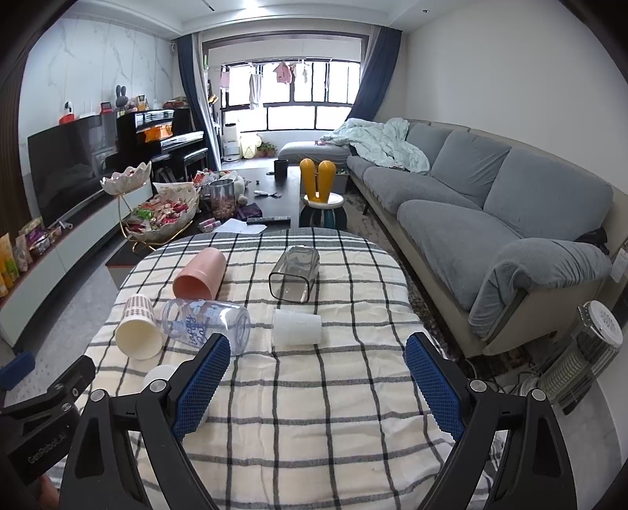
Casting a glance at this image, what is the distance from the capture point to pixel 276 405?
0.25 meters

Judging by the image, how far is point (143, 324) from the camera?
0.26 metres

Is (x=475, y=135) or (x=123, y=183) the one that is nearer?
(x=123, y=183)

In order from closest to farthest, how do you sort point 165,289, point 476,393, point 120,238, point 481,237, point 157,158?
1. point 476,393
2. point 165,289
3. point 481,237
4. point 120,238
5. point 157,158

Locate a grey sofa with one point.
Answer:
(471, 204)

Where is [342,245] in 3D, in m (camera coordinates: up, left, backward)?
(0.054, -0.055, -0.540)

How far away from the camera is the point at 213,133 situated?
2.84 metres

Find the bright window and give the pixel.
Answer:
[298, 102]

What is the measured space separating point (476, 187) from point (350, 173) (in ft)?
4.31

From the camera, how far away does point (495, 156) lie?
1.09 metres

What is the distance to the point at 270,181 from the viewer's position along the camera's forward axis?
1.30 meters

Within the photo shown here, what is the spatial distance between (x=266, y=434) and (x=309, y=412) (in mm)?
56

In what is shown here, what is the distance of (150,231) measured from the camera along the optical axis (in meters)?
0.59

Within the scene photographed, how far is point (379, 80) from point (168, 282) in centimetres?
347.9

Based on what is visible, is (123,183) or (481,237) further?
(481,237)

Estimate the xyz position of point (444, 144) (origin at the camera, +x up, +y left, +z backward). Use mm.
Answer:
(1045, -1054, -1622)

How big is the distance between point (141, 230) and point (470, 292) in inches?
40.40

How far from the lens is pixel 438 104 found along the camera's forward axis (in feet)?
6.26

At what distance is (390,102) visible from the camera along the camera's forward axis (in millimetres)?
2676
